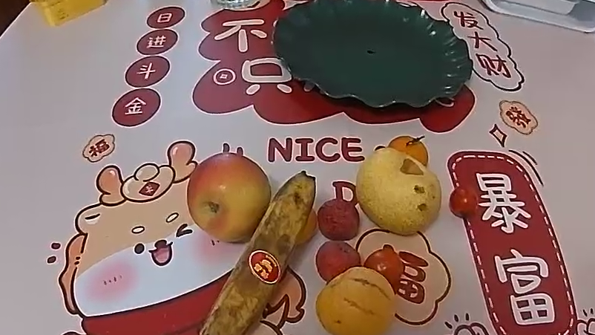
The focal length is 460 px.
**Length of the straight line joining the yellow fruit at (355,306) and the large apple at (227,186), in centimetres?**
~13.0 cm.

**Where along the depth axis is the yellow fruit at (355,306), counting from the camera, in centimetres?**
~28.9 cm.

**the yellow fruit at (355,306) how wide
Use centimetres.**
~5.2 cm.

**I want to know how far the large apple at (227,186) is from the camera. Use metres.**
~0.342 m.

